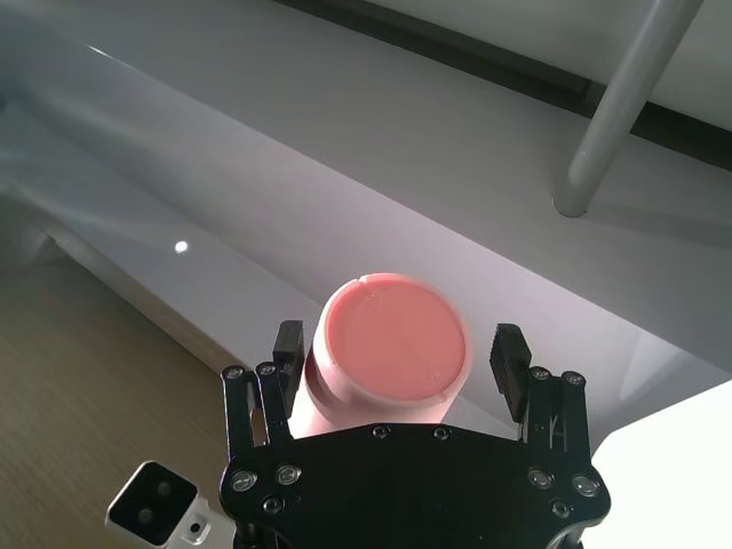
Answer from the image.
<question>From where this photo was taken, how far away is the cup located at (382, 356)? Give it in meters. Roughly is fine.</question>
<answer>~0.15 m</answer>
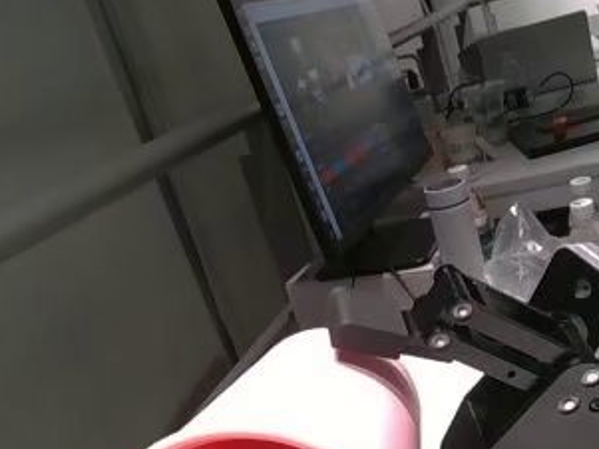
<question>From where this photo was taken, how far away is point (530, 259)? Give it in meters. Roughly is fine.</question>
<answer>~1.12 m</answer>
